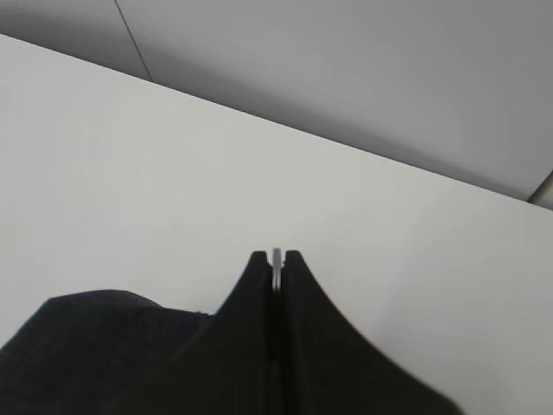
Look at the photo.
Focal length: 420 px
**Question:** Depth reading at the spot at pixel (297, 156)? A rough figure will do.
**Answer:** 37 centimetres

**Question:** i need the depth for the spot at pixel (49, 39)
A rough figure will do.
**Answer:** 53 centimetres

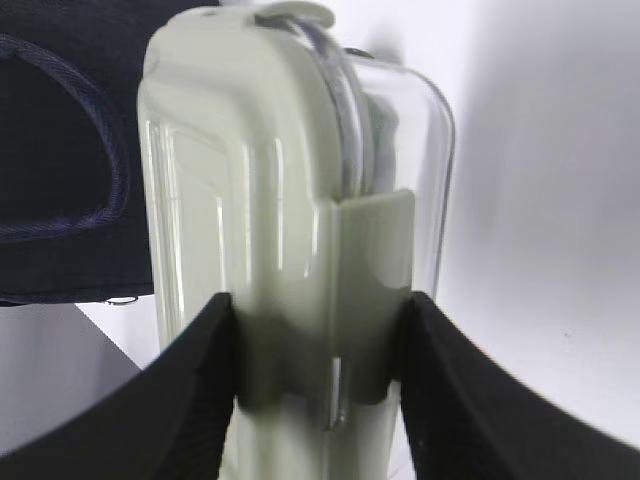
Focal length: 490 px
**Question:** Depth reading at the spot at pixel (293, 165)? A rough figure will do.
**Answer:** 9 centimetres

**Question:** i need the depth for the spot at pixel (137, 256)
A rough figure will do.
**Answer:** 38 centimetres

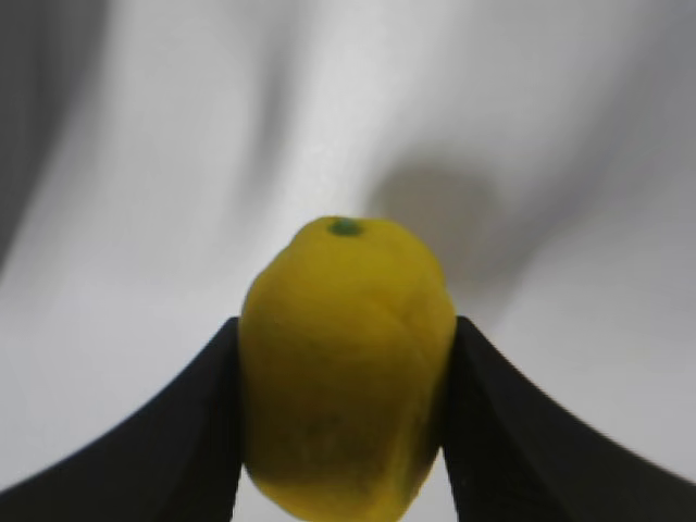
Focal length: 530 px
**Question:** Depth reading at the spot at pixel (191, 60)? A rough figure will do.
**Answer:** 16 centimetres

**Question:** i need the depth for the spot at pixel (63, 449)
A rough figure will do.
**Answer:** 24 centimetres

